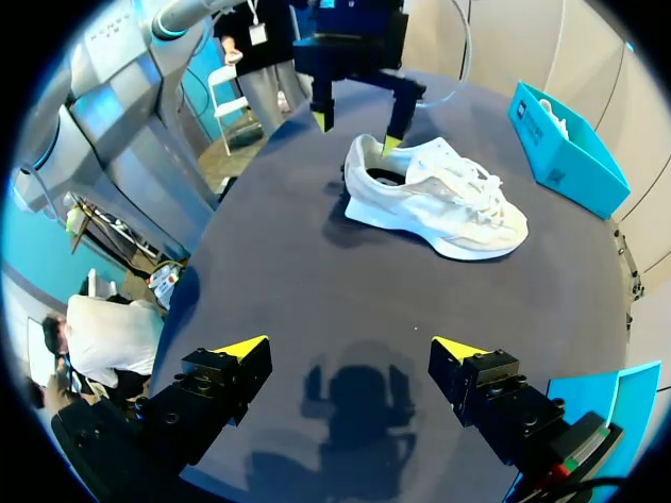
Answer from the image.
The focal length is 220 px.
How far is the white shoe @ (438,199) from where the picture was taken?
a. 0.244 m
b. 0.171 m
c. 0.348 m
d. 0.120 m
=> a
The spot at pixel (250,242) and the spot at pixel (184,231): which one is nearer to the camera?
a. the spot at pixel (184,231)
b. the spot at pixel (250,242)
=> b
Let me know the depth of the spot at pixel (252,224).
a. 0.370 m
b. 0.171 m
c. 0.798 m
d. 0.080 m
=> a
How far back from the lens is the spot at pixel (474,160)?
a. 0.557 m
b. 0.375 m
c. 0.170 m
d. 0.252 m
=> b
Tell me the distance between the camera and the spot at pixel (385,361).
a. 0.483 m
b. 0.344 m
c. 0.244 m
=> c
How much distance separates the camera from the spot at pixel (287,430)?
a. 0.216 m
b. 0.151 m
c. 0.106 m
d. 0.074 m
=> a
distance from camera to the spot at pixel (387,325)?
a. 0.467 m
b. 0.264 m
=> b
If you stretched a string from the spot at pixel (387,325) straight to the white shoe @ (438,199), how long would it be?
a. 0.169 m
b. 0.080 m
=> a
